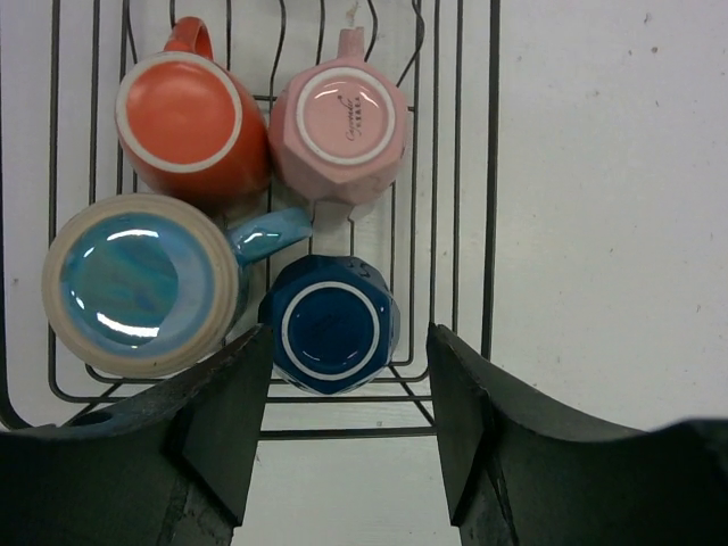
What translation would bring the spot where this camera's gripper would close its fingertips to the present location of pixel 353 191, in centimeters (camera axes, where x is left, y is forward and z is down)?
(0.1, 7.4, -6.7)

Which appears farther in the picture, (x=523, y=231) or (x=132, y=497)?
(x=523, y=231)

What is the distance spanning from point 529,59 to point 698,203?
201 millimetres

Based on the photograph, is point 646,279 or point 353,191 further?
point 646,279

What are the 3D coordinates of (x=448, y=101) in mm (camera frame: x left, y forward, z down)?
(-63, 358, -141)

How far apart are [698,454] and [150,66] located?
24.0 centimetres

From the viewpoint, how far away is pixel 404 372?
1.163 feet

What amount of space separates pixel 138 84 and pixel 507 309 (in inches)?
11.77

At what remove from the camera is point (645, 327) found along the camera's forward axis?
0.387 m

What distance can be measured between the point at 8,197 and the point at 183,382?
316 millimetres

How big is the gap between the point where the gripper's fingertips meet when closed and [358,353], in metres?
0.062

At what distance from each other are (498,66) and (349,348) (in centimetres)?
28.3

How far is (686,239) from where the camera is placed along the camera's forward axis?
39.2cm

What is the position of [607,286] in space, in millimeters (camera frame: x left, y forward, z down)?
(-205, 381, 8)

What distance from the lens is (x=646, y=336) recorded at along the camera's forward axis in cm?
38.7

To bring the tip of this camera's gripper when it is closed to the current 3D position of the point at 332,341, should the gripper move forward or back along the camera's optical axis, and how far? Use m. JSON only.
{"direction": "forward", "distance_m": 0.061}

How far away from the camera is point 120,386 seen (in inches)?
12.68

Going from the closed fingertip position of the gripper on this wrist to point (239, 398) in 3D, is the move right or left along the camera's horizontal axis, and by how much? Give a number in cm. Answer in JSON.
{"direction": "left", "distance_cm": 2.5}

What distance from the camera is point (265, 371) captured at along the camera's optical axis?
5.49 inches

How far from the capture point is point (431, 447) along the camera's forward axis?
1.177 ft

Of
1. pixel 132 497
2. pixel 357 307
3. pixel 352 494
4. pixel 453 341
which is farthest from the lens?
pixel 352 494

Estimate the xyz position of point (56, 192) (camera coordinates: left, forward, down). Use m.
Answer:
(0.225, 0.314, -0.060)

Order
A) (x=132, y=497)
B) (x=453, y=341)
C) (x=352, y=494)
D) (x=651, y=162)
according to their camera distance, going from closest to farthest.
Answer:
(x=132, y=497) → (x=453, y=341) → (x=352, y=494) → (x=651, y=162)

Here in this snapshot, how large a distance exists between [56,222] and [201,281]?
194 mm

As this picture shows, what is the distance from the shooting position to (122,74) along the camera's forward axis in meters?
0.319

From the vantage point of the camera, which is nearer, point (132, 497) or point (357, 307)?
point (132, 497)

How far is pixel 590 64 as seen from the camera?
1.235ft
